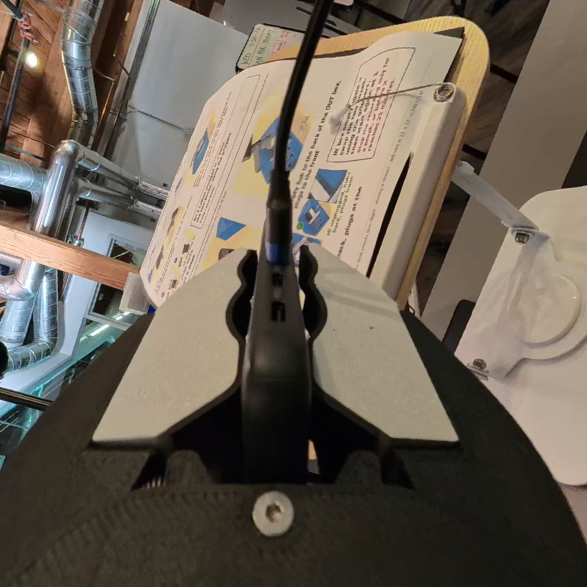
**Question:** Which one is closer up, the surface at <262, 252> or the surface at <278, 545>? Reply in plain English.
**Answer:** The surface at <278, 545>, I think.

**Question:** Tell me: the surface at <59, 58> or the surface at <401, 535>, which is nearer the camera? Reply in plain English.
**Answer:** The surface at <401, 535> is closer to the camera.

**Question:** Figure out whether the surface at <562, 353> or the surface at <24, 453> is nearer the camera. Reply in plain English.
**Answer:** The surface at <24, 453> is closer.

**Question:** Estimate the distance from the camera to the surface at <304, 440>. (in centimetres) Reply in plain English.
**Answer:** Roughly 6.4 cm.

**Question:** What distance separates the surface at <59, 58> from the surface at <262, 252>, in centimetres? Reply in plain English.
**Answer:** Best guess: 457.8 cm.

